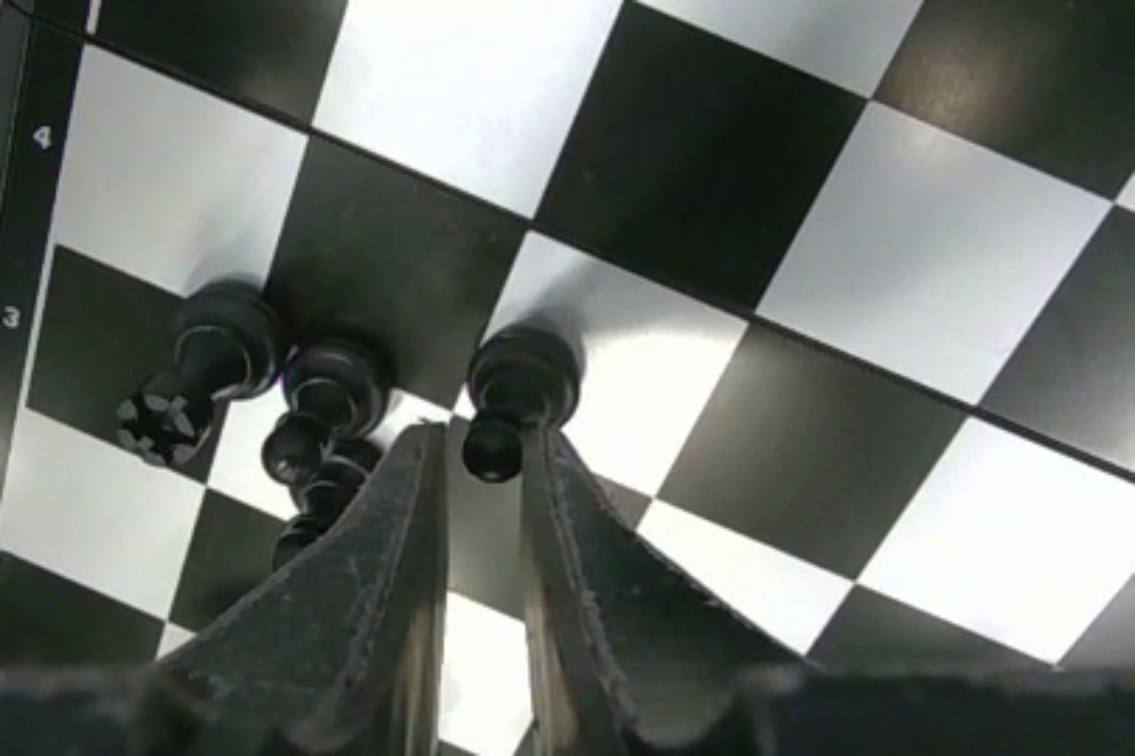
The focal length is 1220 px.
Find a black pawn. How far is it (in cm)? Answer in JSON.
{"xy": [521, 378], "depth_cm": 16.5}
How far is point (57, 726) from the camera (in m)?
0.03
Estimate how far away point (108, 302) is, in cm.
18.0
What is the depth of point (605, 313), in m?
0.16
